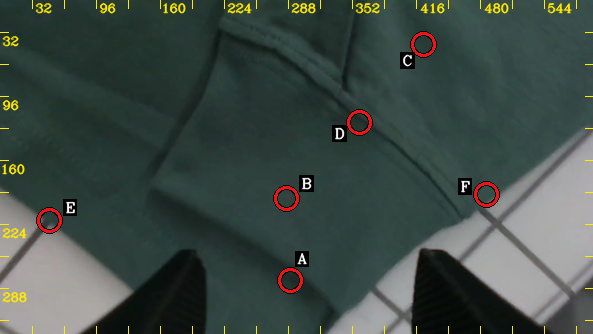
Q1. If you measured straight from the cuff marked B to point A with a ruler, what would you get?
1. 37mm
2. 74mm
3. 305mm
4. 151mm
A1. 1

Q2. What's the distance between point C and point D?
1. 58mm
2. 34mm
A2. 2

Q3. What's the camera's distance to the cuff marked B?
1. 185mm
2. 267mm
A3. 1

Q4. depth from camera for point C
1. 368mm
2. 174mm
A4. 2

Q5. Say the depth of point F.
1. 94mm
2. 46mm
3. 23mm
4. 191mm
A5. 4

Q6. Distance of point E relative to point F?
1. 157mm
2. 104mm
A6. 1

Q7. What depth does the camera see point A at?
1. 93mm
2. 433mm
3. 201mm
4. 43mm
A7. 3

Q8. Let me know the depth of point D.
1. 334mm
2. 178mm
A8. 2

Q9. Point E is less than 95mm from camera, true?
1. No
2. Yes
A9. 1

